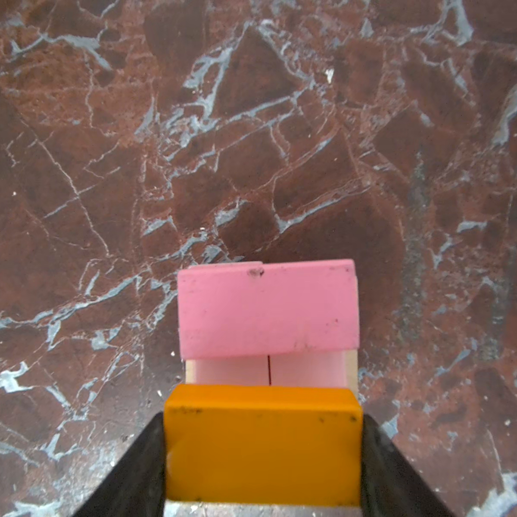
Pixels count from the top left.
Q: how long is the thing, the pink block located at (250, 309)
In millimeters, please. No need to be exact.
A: Roughly 60 millimetres
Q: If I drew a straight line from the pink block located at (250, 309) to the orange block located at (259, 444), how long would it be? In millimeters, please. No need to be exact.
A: Roughly 37 millimetres
